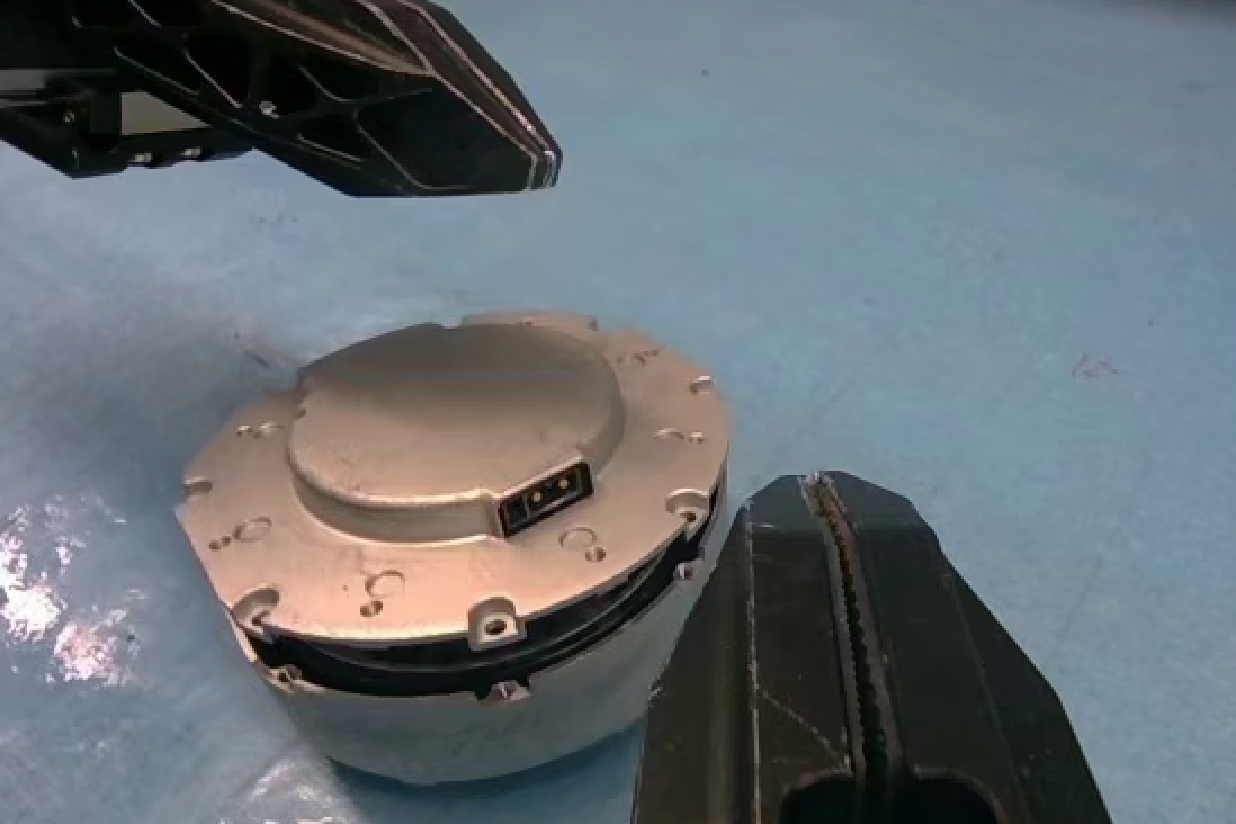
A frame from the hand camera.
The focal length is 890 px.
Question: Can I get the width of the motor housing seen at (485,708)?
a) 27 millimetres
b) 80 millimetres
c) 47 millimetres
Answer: b)

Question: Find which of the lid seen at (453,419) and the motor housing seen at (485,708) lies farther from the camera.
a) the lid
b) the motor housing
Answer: a)

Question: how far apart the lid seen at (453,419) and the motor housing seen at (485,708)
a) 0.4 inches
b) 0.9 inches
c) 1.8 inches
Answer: c)

